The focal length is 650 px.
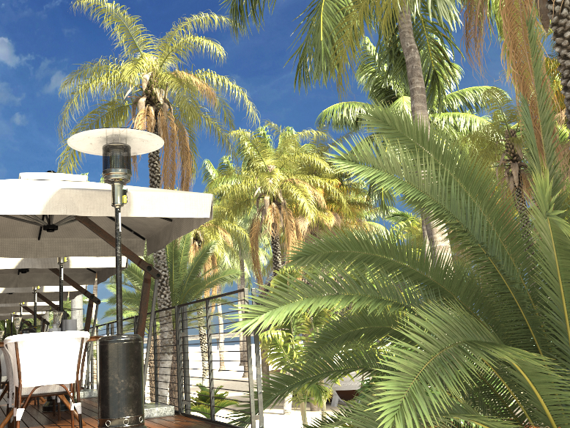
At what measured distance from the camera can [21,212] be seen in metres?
4.87

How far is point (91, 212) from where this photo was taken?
5099 mm

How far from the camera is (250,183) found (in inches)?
890

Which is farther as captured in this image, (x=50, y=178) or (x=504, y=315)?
(x=50, y=178)

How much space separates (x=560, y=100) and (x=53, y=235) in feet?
52.7

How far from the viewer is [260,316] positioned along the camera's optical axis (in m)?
4.56

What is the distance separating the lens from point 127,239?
7.58 metres

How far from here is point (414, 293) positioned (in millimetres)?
4965

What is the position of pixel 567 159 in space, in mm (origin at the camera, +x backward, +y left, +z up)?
(-18932, -8226, 1592)

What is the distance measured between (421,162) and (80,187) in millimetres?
2819

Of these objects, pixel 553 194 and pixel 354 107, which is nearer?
pixel 553 194

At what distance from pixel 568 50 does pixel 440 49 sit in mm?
8087

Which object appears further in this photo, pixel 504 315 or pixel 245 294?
pixel 504 315

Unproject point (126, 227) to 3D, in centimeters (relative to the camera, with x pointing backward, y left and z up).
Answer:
(-728, 178, -15)

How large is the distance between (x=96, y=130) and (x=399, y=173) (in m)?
2.14

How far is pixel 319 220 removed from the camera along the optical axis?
2336cm

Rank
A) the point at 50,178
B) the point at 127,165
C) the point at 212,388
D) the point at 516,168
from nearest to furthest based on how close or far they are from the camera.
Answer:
the point at 127,165
the point at 212,388
the point at 50,178
the point at 516,168

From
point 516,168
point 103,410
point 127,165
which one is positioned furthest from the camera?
point 516,168

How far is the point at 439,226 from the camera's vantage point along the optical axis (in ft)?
40.2

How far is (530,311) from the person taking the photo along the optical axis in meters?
4.70

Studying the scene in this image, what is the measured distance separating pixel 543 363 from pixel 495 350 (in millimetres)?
638

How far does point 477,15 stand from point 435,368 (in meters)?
6.28

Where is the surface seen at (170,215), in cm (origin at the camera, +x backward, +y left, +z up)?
(-537, 95, -1)
